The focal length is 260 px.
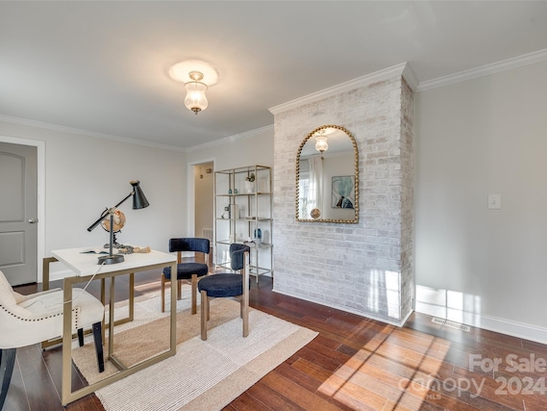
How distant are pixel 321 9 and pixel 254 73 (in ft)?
3.07

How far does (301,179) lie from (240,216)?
1.85m

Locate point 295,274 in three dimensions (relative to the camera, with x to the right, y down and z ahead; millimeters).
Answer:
(265, 859, 3293)

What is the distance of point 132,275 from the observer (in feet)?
7.57

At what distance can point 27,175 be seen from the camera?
370cm

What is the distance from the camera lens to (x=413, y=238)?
2891 mm

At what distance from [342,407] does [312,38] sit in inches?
98.4

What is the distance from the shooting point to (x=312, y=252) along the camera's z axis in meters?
3.14

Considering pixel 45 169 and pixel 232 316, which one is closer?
pixel 232 316

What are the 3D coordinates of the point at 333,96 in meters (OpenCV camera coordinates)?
(0.66, -1.21, 2.98)

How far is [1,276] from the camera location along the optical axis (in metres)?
1.46

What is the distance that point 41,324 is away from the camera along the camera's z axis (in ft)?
4.77

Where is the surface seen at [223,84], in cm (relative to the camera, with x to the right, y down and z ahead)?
(-53, -126, 273)

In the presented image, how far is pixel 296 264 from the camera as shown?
329cm

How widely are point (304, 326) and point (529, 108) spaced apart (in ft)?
8.97

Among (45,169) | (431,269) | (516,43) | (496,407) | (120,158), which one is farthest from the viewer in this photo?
(120,158)

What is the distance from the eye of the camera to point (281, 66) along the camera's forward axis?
2.44 m

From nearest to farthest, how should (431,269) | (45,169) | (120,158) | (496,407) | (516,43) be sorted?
1. (496,407)
2. (516,43)
3. (431,269)
4. (45,169)
5. (120,158)

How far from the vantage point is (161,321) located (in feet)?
8.35

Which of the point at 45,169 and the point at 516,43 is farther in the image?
the point at 45,169

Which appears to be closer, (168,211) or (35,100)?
(35,100)

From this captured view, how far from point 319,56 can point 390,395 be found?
2543mm

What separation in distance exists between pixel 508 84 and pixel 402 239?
5.37 feet
